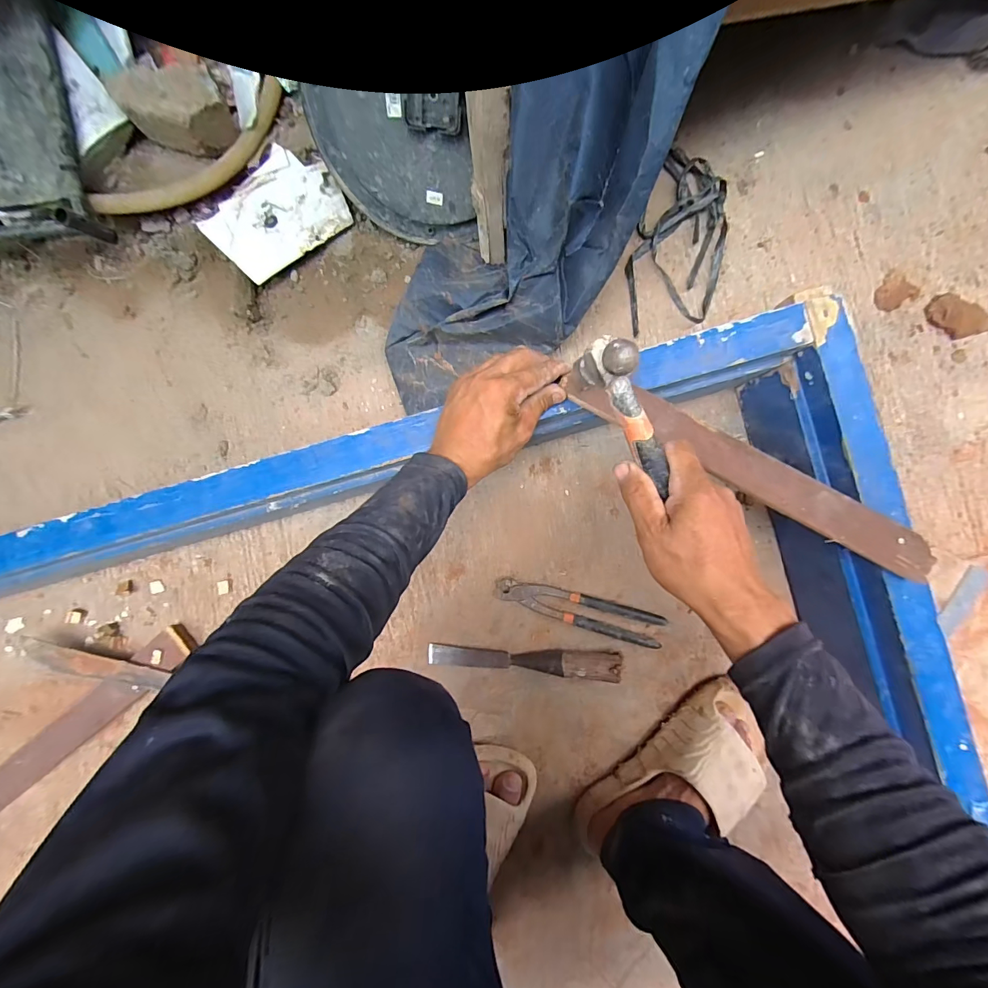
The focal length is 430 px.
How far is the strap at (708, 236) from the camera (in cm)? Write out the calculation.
Edge pixels: (690, 156), (634, 339)
Real size ≈ 24.7 cm
Apparent size = √((690 − 634)² + (339 − 156)²) = 191 px
Depth = focal length × real size ÷ apparent size = 430 × 24.7 ÷ 191 = 55.6 cm
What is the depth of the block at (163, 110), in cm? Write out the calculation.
Edge pixels: (105, 82), (239, 132)
Real size ≈ 16.8 cm
Apparent size = √((239 − 105)² + (132 − 82)²) = 143 px
Depth = focal length × real size ÷ apparent size = 430 × 16.8 ÷ 143 = 50.5 cm
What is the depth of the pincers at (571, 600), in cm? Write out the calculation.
Edge pixels: (496, 591), (658, 640)
Real size ≈ 22.2 cm
Apparent size = √((658 − 496)² + (640 − 591)²) = 169 px
Depth = focal length × real size ÷ apparent size = 430 × 22.2 ÷ 169 = 56.5 cm
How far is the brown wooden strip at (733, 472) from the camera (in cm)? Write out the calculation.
Edge pixels: (568, 376), (931, 566)
Real size ≈ 39.1 cm
Apparent size = √((931 − 568)² + (566 − 376)²) = 410 px
Depth = focal length × real size ÷ apparent size = 430 × 39.1 ÷ 410 = 41.0 cm
